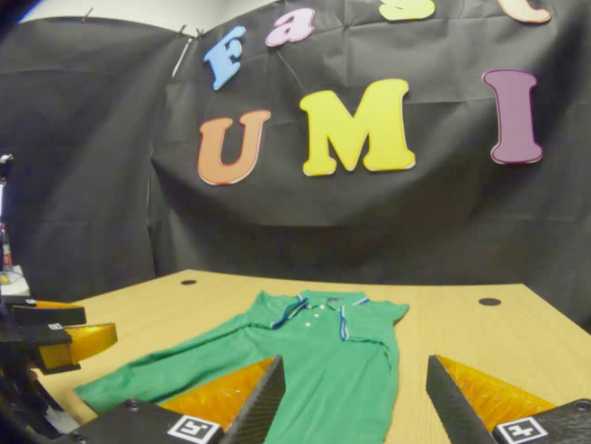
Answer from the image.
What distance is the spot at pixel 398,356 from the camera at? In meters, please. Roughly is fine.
~0.38 m

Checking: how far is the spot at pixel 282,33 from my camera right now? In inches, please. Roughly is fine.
~39 in

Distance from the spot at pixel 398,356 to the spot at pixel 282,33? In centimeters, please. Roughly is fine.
~133 cm

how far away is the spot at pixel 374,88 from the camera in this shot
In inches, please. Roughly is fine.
~31 in

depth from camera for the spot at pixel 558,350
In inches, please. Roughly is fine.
~11 in

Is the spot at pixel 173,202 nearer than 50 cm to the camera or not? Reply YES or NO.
NO

